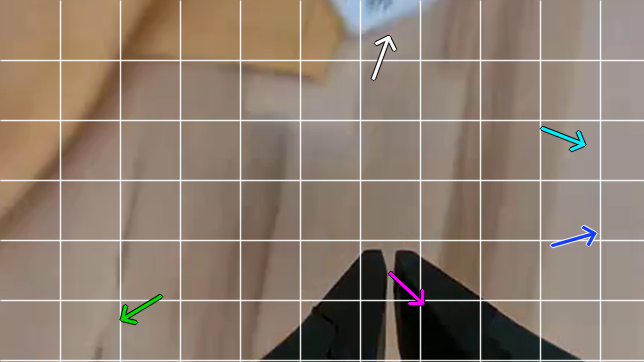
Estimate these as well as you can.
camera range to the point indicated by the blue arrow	20 cm.
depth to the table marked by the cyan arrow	19 cm.
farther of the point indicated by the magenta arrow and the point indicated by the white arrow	The point indicated by the white arrow.
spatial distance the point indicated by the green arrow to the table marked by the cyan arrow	20 cm.
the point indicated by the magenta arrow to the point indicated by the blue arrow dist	15 cm.
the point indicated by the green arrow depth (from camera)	20 cm.
